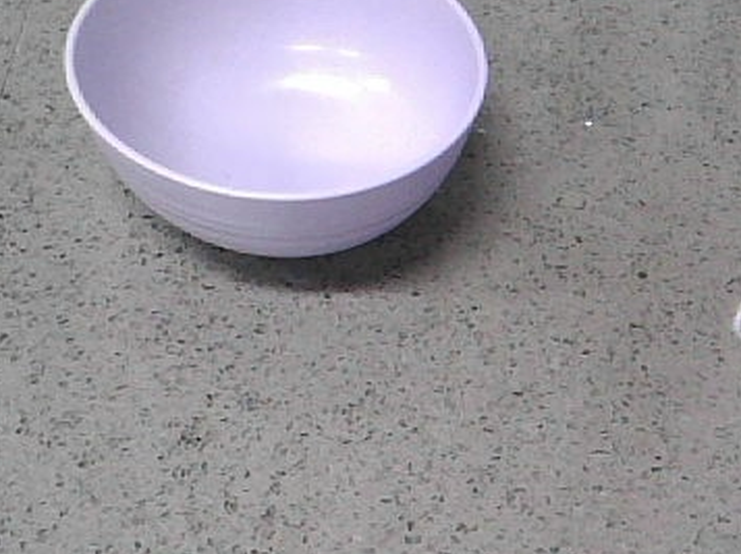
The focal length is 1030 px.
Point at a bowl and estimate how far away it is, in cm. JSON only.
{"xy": [279, 90], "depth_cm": 38.7}
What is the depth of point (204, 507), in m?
0.30
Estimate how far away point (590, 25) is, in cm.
46.0
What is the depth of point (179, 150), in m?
0.37
